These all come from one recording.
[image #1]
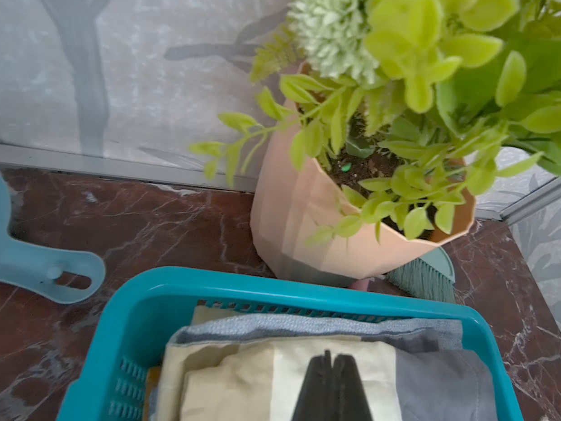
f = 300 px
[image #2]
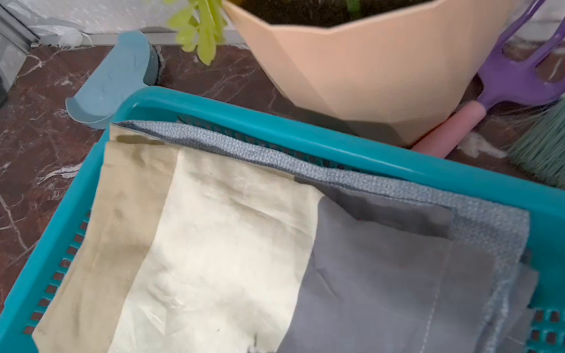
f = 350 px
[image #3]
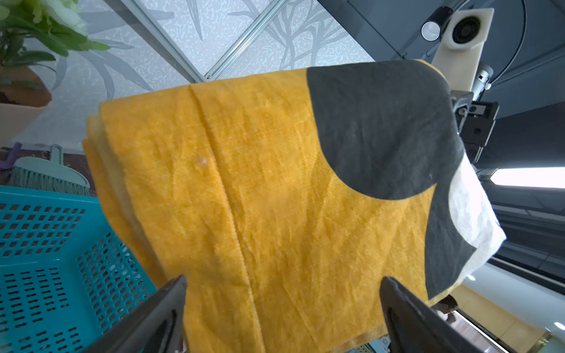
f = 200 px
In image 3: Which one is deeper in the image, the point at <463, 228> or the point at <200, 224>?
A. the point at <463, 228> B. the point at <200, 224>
A
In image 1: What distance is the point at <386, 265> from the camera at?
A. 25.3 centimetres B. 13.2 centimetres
A
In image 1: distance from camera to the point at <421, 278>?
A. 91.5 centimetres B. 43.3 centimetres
B
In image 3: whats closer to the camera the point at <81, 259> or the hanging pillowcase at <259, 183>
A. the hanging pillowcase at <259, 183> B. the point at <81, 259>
A
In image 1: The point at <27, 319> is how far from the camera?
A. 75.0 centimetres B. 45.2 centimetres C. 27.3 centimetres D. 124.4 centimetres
C
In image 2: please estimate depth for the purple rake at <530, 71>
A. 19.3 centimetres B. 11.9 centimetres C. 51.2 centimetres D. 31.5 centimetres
D
